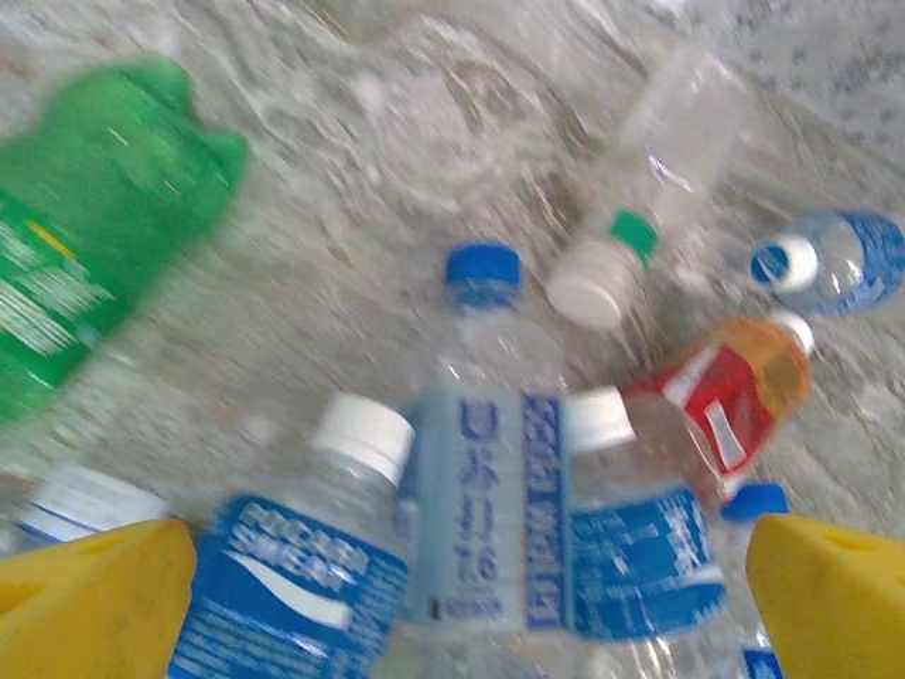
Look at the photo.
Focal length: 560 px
From the green label, the jaws are off to the right as seen in the photo.
from the camera's view, the white-capped blue-label bottle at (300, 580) is, relative to the green label, on the right.
In image terms, the vertical direction the green label must move to reach the white-capped blue-label bottle is down.
